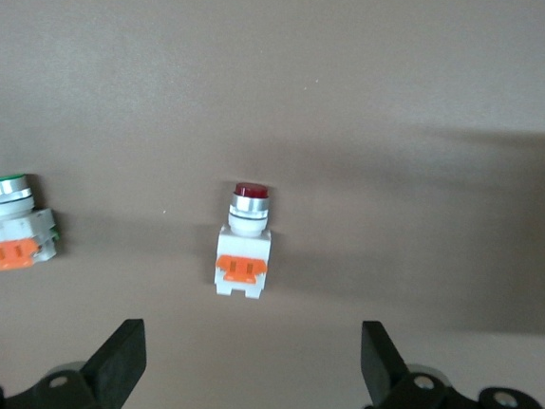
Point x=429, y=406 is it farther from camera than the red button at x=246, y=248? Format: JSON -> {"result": false}
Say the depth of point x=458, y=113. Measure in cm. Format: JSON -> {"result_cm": 27.5}
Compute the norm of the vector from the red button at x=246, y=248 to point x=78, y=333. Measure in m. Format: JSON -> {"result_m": 0.162}
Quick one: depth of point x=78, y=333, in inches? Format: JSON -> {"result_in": 11.7}
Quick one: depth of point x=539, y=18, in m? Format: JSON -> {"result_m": 0.262}
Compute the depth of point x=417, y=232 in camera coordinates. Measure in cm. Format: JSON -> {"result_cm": 29.5}
